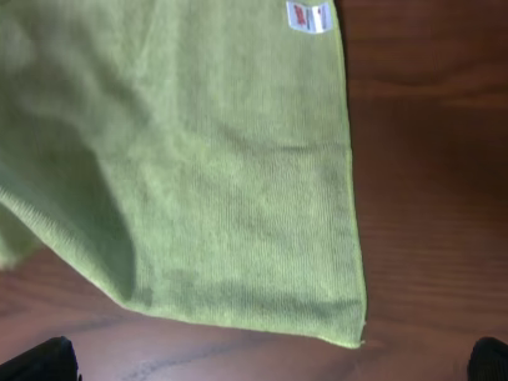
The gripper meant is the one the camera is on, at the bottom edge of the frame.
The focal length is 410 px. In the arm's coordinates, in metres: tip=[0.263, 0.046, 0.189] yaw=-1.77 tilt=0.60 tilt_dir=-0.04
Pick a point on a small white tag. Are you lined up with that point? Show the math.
Small white tag: pixel (302, 20)
Going straight down, the gripper lands at: (298, 317)
Gap right in the picture ≈ 0.005 m
Gap up in the picture ≈ 0.229 m
Picture right, in the arm's axes = (cos(yaw), sin(yaw)) = (cos(-1.77), sin(-1.77)) = (-0.198, -0.980)
Picture up, in the arm's axes = (-sin(yaw), cos(yaw)) = (0.980, -0.198)
Move = gap right × picture right + gap up × picture up = 0.005 × (-0.198, -0.980) + 0.229 × (0.980, -0.198) = (0.223, -0.050) m
Goal = tip + move = (0.263, 0.046) + (0.223, -0.050) = (0.486, -0.004) m
Distance to move = √(0.223² + (-0.050)²) = 0.229 m
Lined up (within 0.02 m)? 0.229 ≥ 0.02, so no
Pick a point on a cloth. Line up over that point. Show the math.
Cloth: pixel (155, 133)
Going straight down, the gripper lands at: (298, 317)
Gap right in the picture ≈ -0.112 m
Gap up in the picture ≈ 0.142 m
Picture right, in the arm's axes = (cos(yaw), sin(yaw)) = (cos(-1.77), sin(-1.77)) = (-0.198, -0.980)
Picture up, in the arm's axes = (-sin(yaw), cos(yaw)) = (0.980, -0.198)
Move = gap right × picture right + gap up × picture up = -0.112 × (-0.198, -0.980) + 0.142 × (0.980, -0.198) = (0.161, 0.082) m
Goal = tip + move = (0.263, 0.046) + (0.161, 0.082) = (0.424, 0.128) m
Distance to move = √(0.161² + 0.082²) = 0.181 m
Lined up already (within 0.02 m)? 0.181 ≥ 0.02, so no
